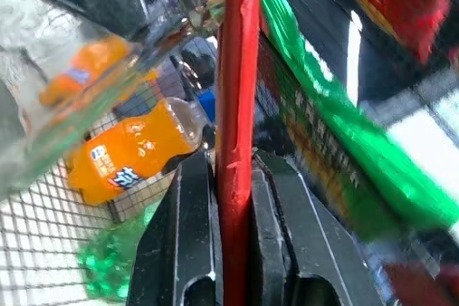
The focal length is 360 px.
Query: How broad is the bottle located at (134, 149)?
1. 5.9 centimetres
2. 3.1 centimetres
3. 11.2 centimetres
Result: 1.
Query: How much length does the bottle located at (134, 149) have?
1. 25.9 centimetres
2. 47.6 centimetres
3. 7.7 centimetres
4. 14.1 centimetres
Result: 4.
